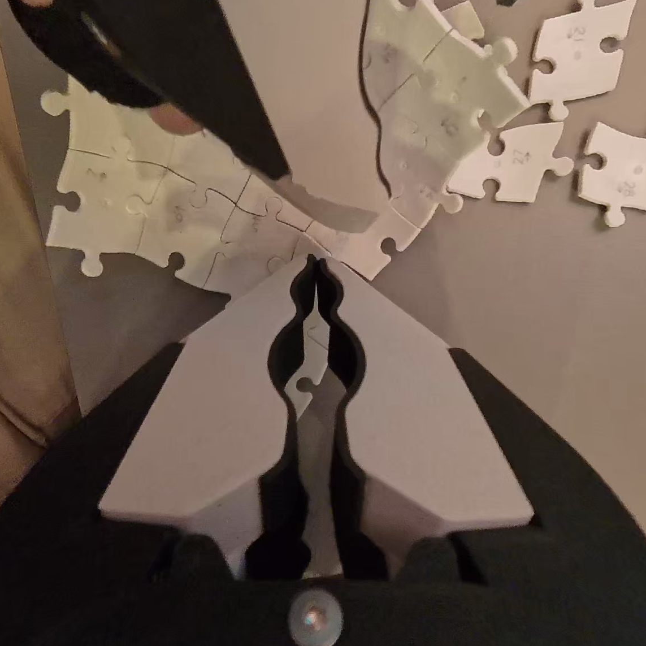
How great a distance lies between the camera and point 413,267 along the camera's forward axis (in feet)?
0.503

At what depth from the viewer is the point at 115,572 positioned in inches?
2.28

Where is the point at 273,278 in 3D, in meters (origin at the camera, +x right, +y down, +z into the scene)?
(-0.013, -0.012, 0.118)

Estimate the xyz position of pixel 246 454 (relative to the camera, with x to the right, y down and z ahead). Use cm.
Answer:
(-1.2, 2.1, 7.3)

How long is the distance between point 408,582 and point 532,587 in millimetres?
15

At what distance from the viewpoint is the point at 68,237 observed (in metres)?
0.121

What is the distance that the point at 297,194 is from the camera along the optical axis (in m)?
0.093

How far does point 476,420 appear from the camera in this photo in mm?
81

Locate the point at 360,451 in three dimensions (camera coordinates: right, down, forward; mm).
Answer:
(6, 20, 74)

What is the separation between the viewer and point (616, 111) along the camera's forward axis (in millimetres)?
144

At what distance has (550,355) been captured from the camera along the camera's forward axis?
0.150 meters

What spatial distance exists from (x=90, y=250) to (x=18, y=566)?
0.293ft

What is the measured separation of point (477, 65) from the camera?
10.9cm

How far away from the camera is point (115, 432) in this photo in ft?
0.249
